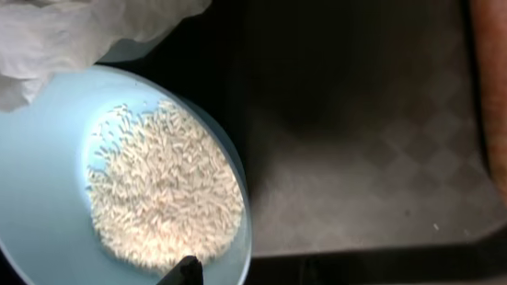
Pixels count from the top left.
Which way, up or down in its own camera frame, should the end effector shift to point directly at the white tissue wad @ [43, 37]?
Up.
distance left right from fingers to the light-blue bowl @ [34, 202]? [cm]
10.3 centimetres left.
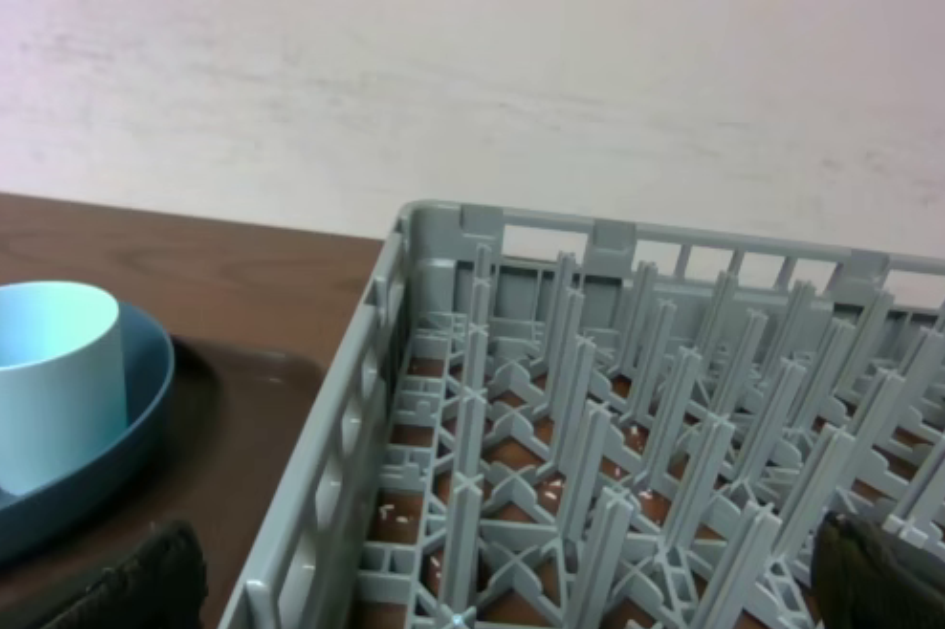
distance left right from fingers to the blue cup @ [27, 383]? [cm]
18.7 centimetres left.
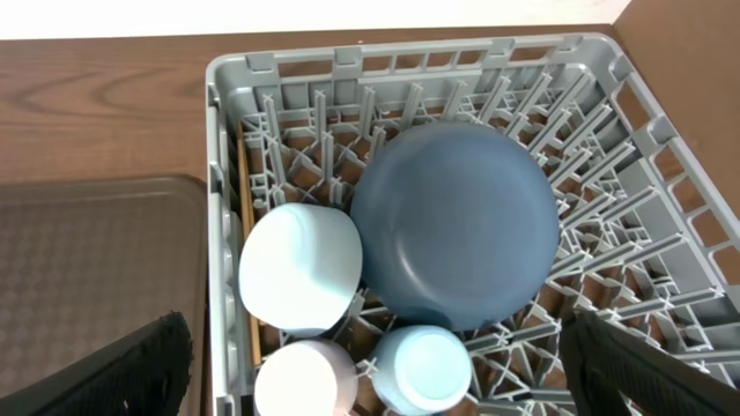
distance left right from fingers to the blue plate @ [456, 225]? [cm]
7.3 centimetres right.
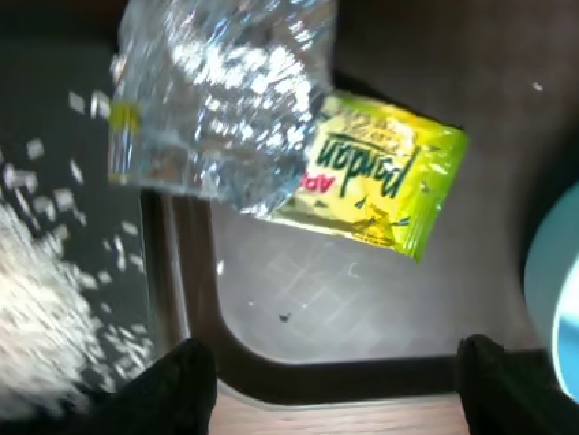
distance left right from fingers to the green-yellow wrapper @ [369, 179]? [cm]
1.6 centimetres right.
